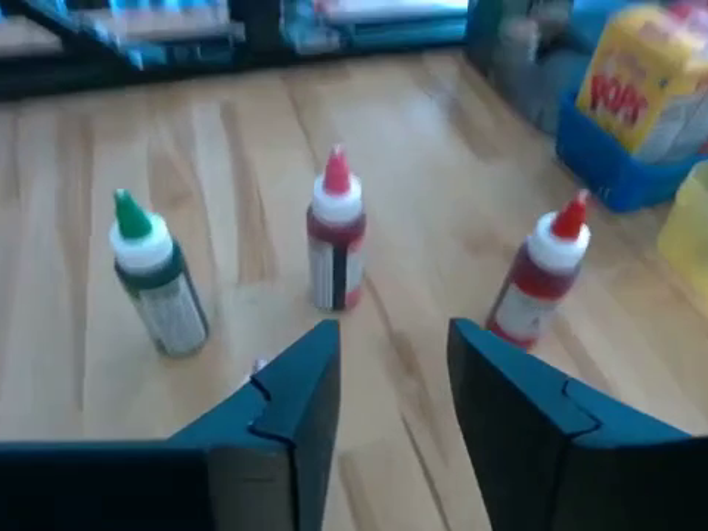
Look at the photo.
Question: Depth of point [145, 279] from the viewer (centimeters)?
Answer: 24.1 centimeters

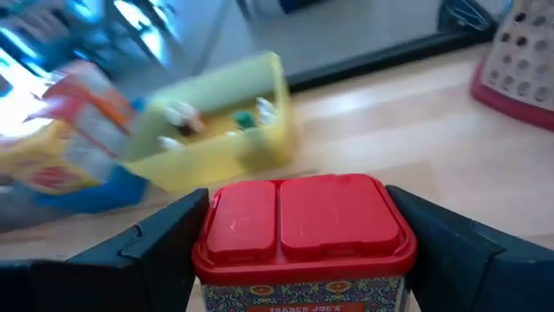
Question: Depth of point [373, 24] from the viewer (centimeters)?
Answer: 192.1 centimeters

